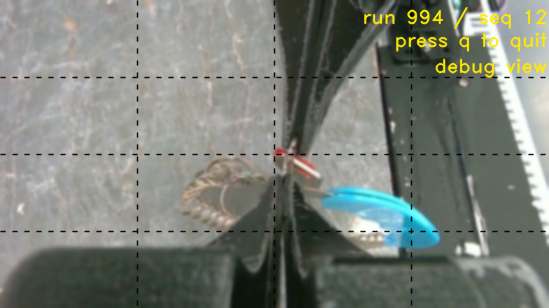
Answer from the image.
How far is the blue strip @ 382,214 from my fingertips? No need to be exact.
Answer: 2 inches
